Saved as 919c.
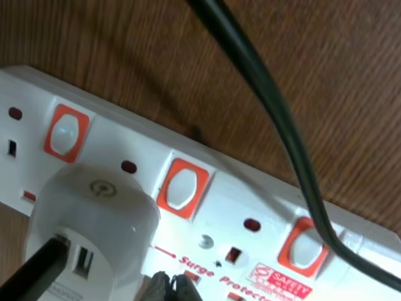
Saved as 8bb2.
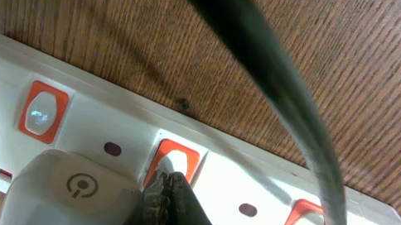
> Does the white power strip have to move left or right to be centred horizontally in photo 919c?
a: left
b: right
a
